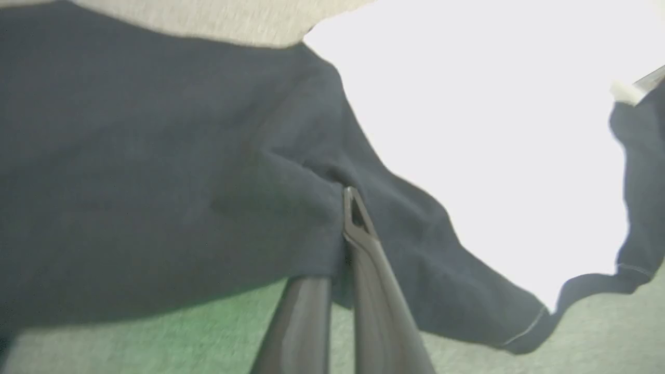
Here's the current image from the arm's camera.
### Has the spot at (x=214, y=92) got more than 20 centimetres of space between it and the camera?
no

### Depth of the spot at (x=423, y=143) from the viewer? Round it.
16 centimetres

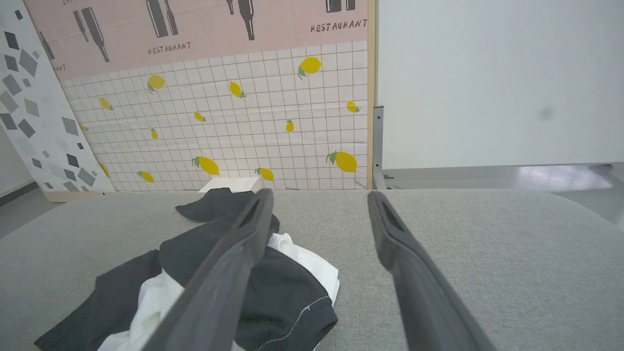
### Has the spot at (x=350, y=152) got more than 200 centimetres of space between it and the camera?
no

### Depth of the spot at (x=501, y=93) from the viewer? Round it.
90 centimetres

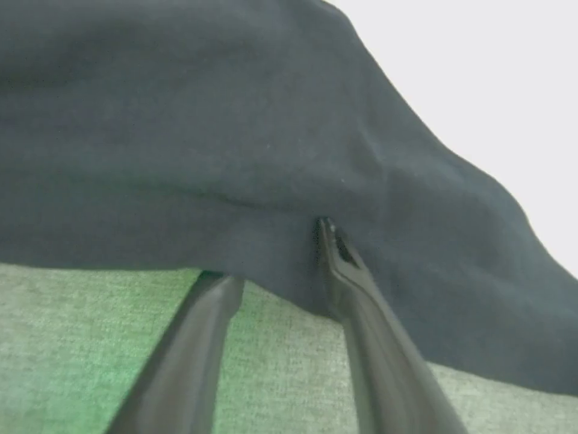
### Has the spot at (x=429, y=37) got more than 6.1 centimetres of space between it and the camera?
yes

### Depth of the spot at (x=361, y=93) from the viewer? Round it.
12 centimetres

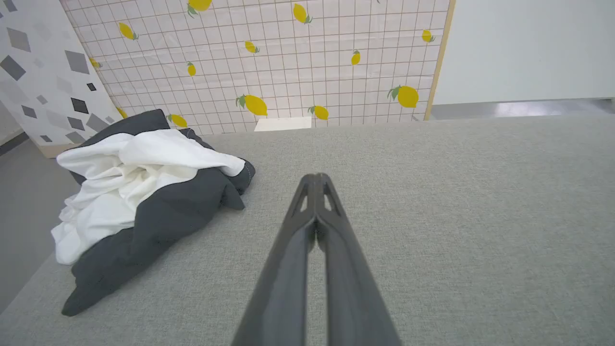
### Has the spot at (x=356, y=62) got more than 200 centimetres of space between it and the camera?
no

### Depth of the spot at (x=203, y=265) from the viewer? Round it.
23 centimetres

